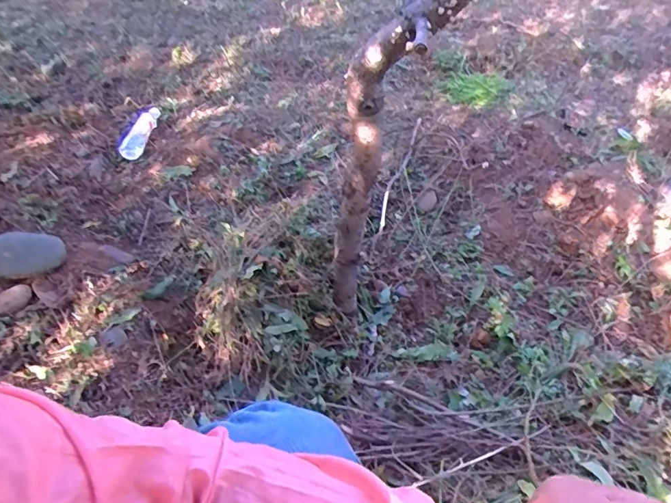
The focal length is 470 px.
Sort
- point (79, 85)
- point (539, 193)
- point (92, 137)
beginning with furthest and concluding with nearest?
point (79, 85)
point (92, 137)
point (539, 193)

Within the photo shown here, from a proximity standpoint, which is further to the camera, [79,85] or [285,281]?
[79,85]

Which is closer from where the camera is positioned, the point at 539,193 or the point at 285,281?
the point at 285,281

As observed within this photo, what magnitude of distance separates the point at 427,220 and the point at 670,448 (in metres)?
0.795

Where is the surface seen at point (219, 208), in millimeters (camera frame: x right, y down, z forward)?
(-345, -130, 1419)

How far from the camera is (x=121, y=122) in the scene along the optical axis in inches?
62.30

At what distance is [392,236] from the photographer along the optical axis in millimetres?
1347

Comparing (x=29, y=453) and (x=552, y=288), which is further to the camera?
(x=552, y=288)

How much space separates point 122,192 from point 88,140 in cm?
25.2

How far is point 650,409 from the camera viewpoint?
2.997 ft

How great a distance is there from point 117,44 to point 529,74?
1713mm

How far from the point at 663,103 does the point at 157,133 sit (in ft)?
6.452

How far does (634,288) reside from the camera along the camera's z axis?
1121 mm

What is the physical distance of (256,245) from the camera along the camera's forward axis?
1.150 metres

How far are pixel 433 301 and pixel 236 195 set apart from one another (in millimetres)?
656

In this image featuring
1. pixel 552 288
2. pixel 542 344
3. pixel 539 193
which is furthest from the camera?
pixel 539 193

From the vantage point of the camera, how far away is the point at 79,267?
3.639 feet

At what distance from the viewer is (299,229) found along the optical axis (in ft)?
3.922

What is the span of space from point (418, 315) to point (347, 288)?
0.215 meters

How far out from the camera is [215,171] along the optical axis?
1.460 m

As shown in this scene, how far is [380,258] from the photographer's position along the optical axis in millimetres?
1299

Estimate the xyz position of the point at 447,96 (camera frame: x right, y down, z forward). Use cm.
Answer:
(45.3, -62.5, 188.7)

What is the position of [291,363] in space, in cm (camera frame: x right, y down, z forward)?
(-9.9, 25.5, 107.0)
